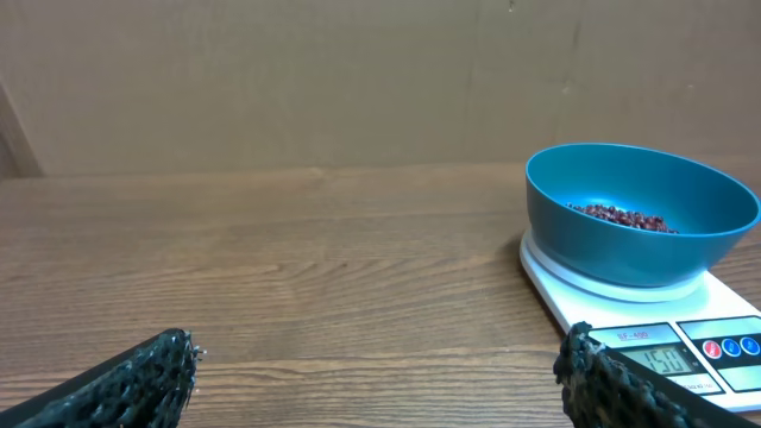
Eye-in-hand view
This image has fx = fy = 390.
Tell me whether the scale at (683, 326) sits left of the fingers. Yes or no?
=> no
Check whether the teal bowl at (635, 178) sits less than 80 cm away from the jaw tips. Yes or no?
=> yes
From this vantage point, how far off is the scale? Round it.
=> Close to 29 cm.
